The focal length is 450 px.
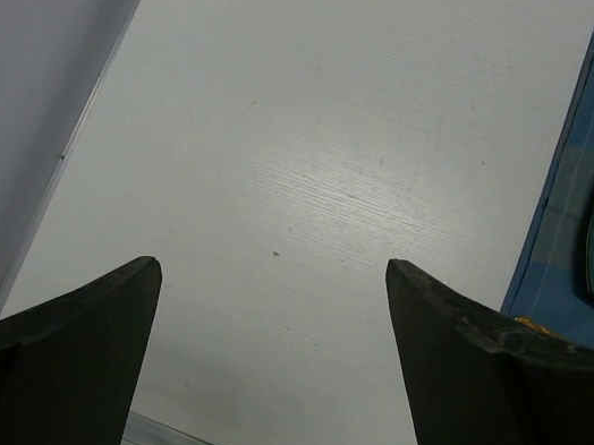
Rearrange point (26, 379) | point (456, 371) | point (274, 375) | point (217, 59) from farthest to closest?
point (217, 59) → point (274, 375) → point (456, 371) → point (26, 379)

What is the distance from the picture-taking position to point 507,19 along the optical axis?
511 millimetres

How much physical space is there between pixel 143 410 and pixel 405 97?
0.439 metres

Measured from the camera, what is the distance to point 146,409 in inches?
18.01

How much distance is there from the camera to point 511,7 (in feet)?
1.681

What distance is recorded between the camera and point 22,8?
0.388 meters

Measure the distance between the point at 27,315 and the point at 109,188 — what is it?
0.424 meters

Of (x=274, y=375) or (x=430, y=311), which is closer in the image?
(x=430, y=311)

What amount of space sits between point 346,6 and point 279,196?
234 mm

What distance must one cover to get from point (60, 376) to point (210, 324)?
1.295ft

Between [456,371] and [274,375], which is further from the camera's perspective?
[274,375]

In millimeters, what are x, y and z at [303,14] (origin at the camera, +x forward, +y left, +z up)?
(506, -7, 239)

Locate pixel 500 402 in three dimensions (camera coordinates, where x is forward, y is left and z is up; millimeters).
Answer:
(75, -34, -30)

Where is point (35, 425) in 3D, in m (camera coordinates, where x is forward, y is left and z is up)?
(0.076, 0.045, -0.035)

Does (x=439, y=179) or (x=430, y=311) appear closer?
(x=430, y=311)

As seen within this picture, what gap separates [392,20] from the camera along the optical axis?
1.664 feet

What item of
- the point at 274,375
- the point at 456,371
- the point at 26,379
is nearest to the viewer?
the point at 26,379

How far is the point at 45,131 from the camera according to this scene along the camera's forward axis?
1.583 feet

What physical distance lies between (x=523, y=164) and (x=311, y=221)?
24.3 centimetres

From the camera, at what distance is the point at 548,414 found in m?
0.062

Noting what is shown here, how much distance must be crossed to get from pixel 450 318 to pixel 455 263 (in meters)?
0.409

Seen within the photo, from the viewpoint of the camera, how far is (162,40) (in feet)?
1.641

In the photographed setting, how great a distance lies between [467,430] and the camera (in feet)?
0.287
